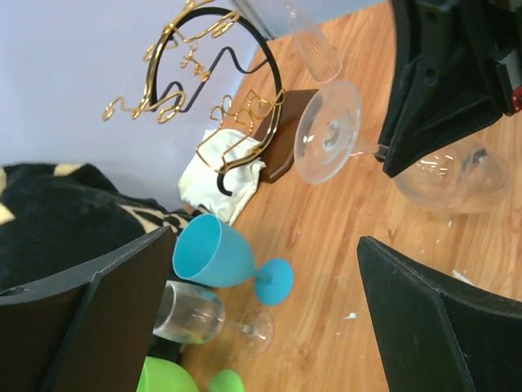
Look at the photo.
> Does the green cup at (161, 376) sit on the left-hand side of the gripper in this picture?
yes
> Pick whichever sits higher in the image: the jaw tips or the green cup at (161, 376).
the jaw tips
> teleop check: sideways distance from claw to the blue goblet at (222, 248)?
0.052 m left
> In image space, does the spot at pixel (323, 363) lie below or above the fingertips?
below
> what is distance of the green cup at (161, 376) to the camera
0.355 m
